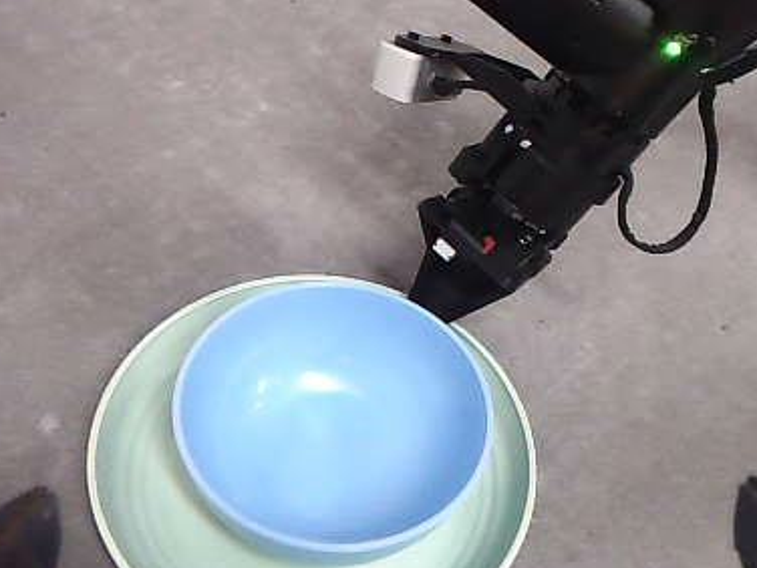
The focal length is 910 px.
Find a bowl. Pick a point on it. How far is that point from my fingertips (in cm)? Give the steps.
Where the fingertips would meet: at (408, 508), depth: about 12.3 cm
Bowl: at (331, 419), depth: about 44.3 cm
Forward = object depth - fingertip depth = 44.3 - 12.3 = 32.0 cm
Right of the fingertips: about -3.5 cm
Down from the fingertips: about 3.4 cm
Distance = sqrt(forward^2 + right^2 + down^2) = sqrt(32.0^2 + (-3.5)^2 + 3.4^2) = 32.4 cm
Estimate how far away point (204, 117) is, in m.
0.579
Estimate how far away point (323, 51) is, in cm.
63.8
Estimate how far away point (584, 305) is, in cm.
52.1
